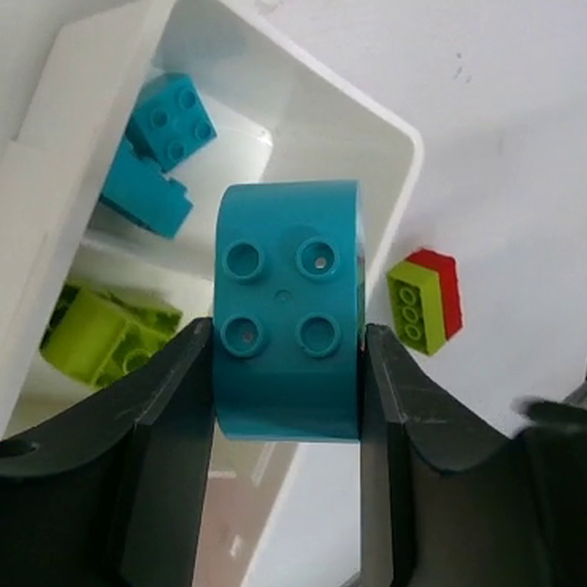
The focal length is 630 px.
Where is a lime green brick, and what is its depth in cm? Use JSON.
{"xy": [414, 286], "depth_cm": 42.9}
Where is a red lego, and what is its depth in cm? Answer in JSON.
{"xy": [446, 268], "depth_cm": 43.2}
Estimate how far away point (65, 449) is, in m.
0.073
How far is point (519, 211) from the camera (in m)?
0.537
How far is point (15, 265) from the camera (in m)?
0.201
